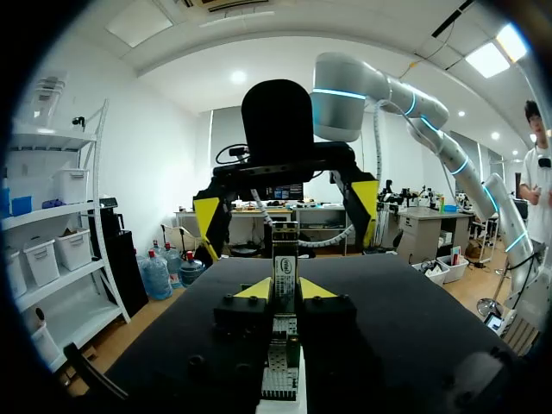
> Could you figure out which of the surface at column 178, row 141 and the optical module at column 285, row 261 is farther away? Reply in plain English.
The surface at column 178, row 141, I'd say.
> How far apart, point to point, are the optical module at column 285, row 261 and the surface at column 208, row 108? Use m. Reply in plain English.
About 3.52 m.
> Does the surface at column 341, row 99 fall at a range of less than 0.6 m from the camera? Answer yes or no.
yes
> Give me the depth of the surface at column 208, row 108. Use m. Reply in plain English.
2.72 m from the camera.
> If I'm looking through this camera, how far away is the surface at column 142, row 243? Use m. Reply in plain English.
Close to 1.65 m.
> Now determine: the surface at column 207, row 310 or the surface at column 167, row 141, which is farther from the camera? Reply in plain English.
The surface at column 167, row 141, it's more distant.
